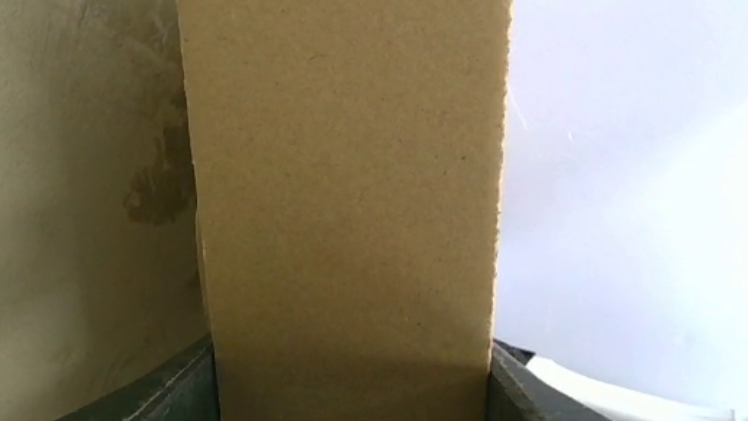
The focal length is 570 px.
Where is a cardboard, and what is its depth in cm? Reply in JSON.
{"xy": [347, 21], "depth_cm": 10.2}
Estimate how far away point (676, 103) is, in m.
0.71
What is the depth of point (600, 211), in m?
0.78
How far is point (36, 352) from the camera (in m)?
0.18
